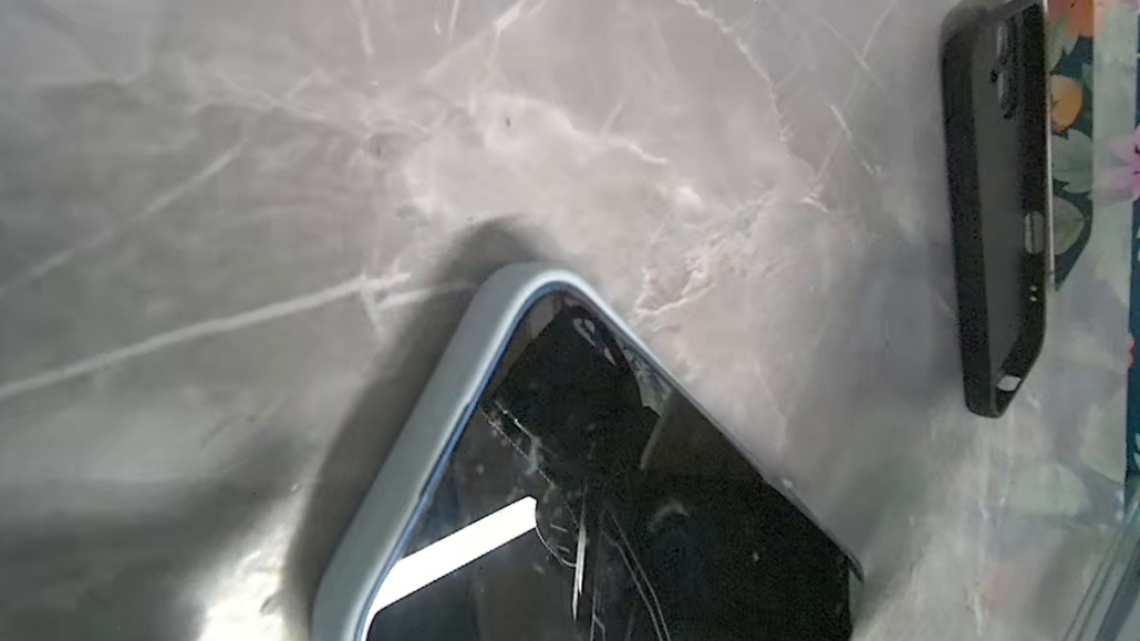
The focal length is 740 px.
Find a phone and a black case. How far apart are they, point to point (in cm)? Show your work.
Phone: pixel (570, 547), depth ≈ 13.5 cm
Black case: pixel (997, 44), depth ≈ 28.1 cm
Gap in the image plane ≈ 22.0 cm
Depth gap = 28.1 - 13.5 = 14.6 cm
Straight-line distance = √(gap in the image plane² + depth gap²) = √(22.0² + 14.6²) = 26.4 cm
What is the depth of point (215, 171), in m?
0.103
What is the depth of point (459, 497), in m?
0.120
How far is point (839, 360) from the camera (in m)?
0.230
